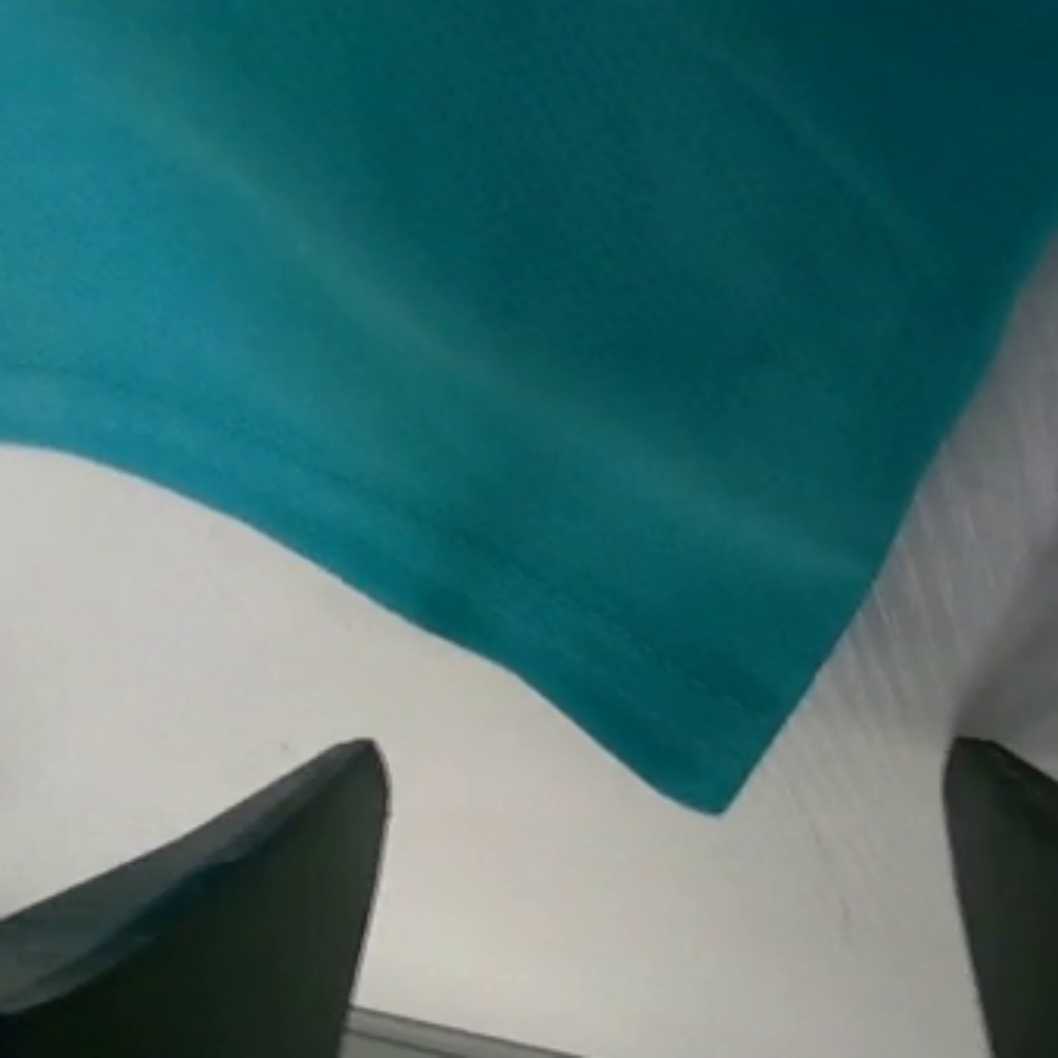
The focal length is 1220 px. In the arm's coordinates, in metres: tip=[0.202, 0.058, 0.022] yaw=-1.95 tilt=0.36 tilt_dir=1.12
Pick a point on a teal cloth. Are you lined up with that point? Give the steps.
Teal cloth: pixel (546, 238)
Where the gripper would land: (699, 684)
Gap right in the picture ≈ -0.016 m
Gap up in the picture ≈ 0.062 m
Picture right, in the arm's axes = (cos(yaw), sin(yaw)) = (cos(-1.95), sin(-1.95)) = (-0.370, -0.929)
Picture up, in the arm's axes = (-sin(yaw), cos(yaw)) = (0.929, -0.370)
Move = gap right · picture right + gap up · picture up = -0.016 · (-0.370, -0.929) + 0.062 · (0.929, -0.370) = (0.064, -0.008) m
Target = tip + move = (0.202, 0.058) + (0.064, -0.008) = (0.266, 0.050) m
Distance to move = √(0.064² + (-0.008)²) = 0.064 m
Lined up (within 0.02 m)? 0.064 ≥ 0.02, so no
